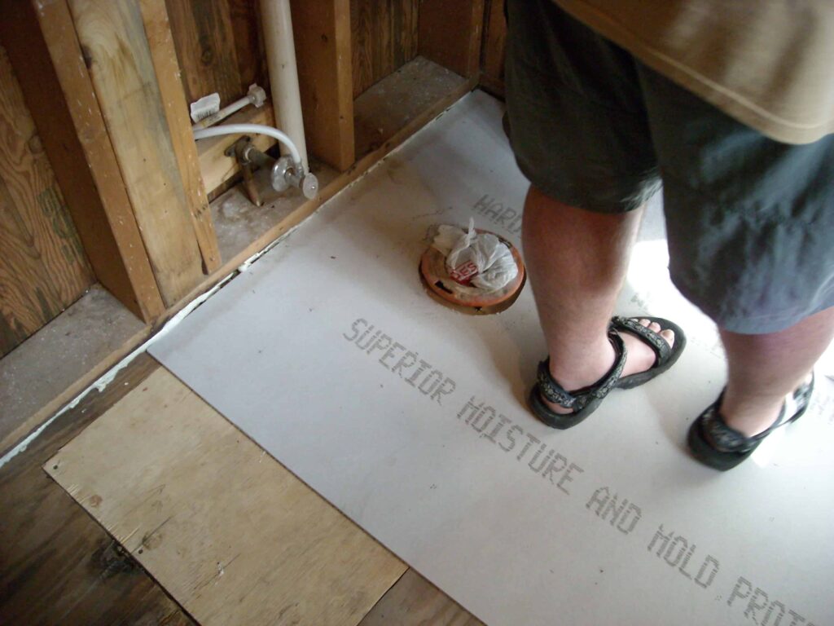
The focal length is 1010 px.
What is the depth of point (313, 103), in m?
1.772
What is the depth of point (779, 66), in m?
0.957
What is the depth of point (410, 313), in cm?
168.4
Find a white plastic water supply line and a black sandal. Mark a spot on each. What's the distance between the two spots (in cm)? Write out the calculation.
White plastic water supply line: pixel (255, 131), depth ~ 163.3 cm
Black sandal: pixel (610, 380), depth ~ 153.3 cm
Gap across the image ~ 67.9 cm
Depth gap = 163.3 - 153.3 = 10.0 cm
Total distance = sqrt(gap across the image**2 + depth gap**2) = sqrt(67.9**2 + 10.0**2) = 68.6 cm
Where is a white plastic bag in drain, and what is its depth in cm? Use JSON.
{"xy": [476, 257], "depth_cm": 170.0}
